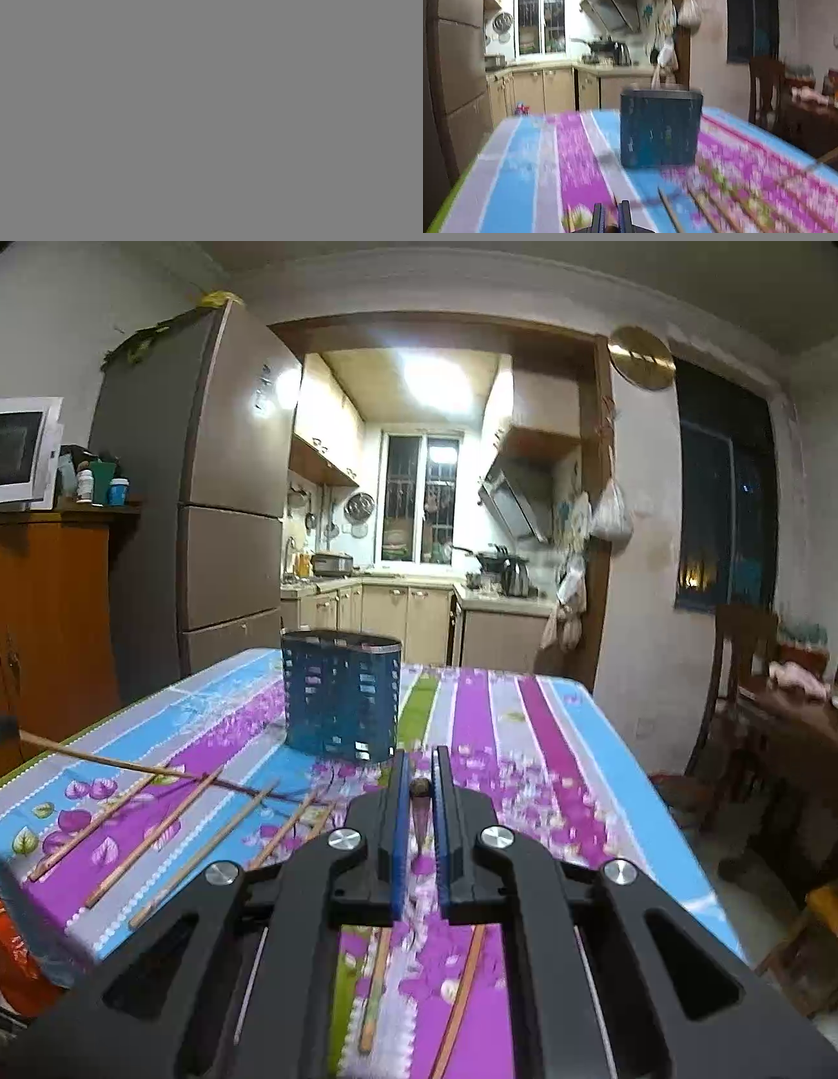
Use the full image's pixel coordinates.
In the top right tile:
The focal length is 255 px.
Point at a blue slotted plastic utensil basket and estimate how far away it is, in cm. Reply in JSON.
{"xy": [661, 130], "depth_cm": 43.8}
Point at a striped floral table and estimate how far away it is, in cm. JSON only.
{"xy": [528, 192], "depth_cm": 39.3}
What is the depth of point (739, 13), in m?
1.736
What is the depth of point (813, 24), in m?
1.634
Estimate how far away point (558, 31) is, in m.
3.439
